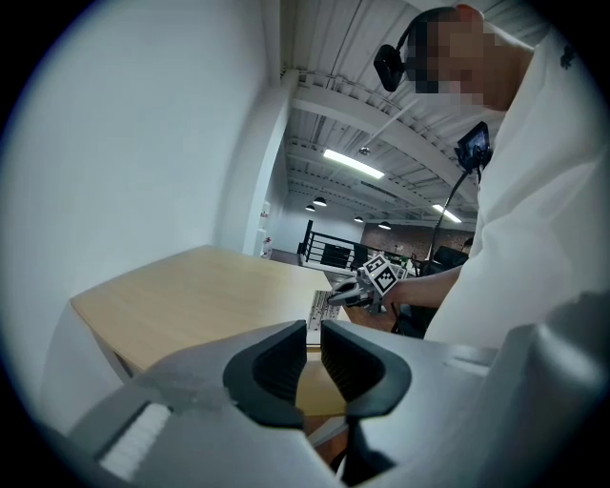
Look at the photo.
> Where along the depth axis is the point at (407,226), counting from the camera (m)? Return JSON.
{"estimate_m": 4.25}
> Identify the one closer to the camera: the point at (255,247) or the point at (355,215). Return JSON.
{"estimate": "point at (255,247)"}
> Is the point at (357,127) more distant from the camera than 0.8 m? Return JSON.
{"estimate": true}
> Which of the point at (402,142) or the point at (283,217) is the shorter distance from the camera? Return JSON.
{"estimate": "point at (402,142)"}
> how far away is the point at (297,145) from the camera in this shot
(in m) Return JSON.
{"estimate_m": 3.15}
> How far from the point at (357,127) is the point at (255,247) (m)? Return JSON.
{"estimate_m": 2.32}
